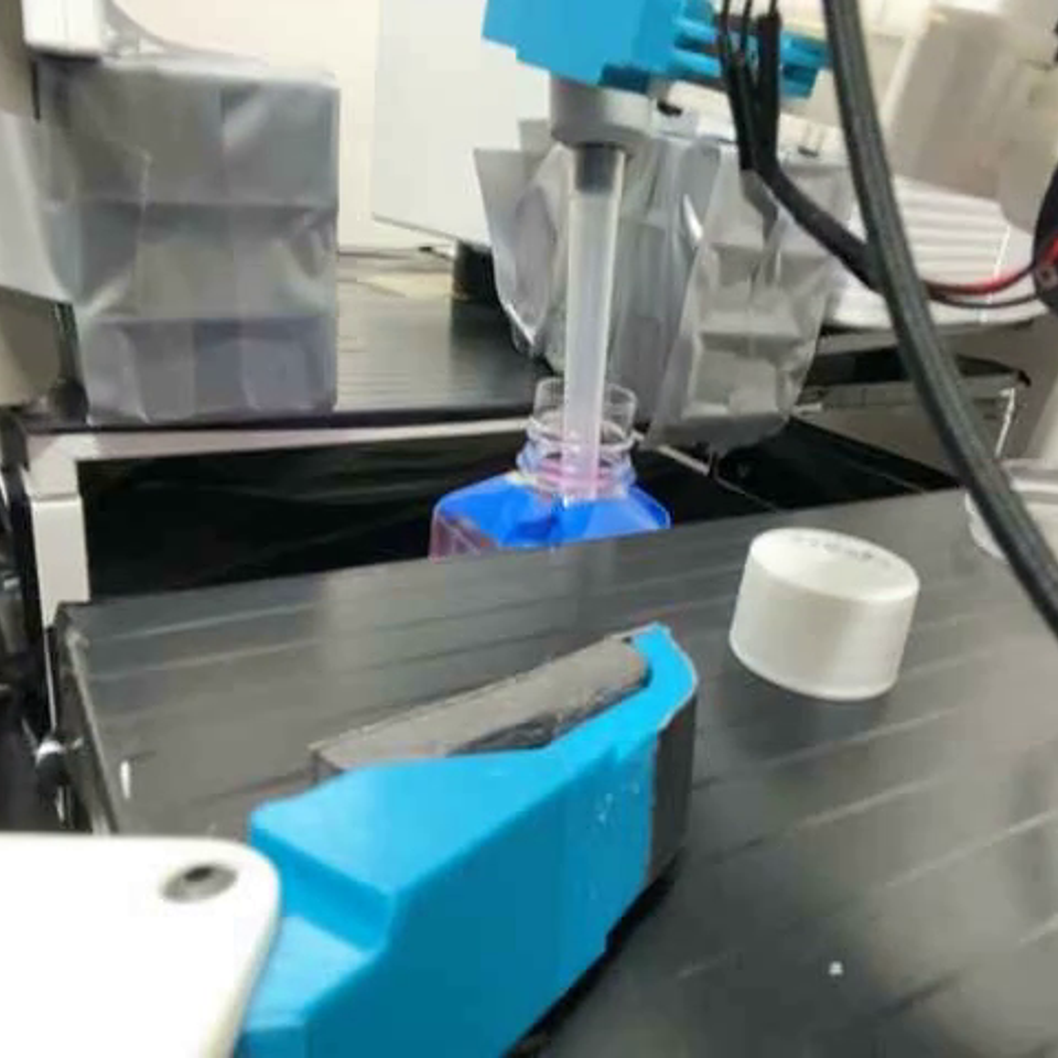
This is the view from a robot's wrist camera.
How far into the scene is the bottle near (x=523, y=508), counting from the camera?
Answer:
312 mm
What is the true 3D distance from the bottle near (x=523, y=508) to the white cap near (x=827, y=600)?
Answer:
126 mm
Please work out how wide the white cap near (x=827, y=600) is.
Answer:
37 mm
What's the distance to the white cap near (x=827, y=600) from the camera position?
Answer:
209 mm
